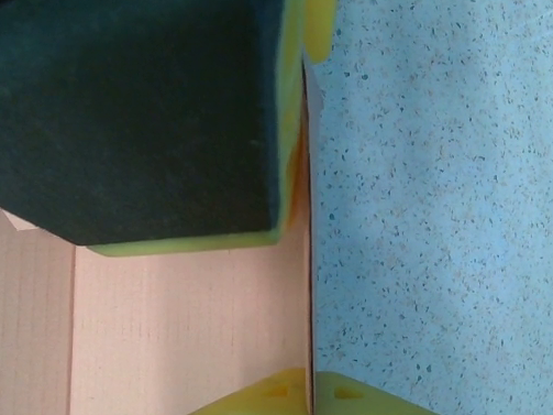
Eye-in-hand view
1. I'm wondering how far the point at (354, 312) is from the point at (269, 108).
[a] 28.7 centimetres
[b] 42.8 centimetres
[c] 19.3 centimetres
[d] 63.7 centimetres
[c] 19.3 centimetres
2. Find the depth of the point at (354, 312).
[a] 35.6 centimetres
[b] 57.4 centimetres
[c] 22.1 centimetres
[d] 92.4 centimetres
[c] 22.1 centimetres
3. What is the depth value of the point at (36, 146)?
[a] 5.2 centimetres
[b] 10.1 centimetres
[a] 5.2 centimetres
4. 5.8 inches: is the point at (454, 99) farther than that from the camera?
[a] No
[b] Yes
[b] Yes
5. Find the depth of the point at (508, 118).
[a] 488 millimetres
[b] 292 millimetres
[b] 292 millimetres
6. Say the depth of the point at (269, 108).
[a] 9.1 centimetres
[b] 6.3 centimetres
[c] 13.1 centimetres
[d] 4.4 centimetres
[d] 4.4 centimetres
